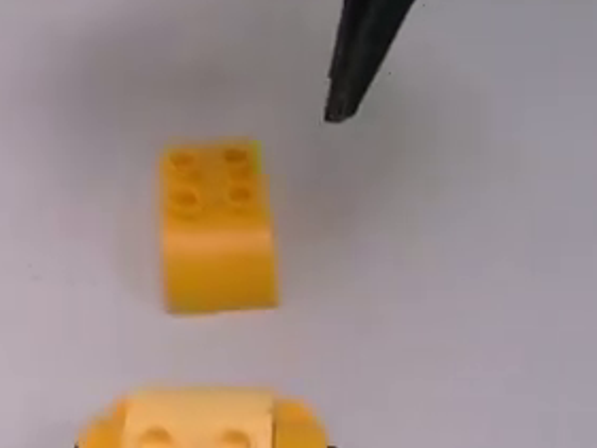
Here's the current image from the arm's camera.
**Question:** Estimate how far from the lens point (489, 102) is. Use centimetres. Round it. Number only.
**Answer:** 31

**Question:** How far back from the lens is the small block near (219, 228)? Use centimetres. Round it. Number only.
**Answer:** 23

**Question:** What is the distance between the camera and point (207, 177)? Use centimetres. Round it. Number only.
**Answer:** 25

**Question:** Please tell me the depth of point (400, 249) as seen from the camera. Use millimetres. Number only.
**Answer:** 260

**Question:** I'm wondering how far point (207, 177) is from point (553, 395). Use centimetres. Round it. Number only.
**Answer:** 11

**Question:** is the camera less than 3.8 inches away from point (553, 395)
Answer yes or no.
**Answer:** No

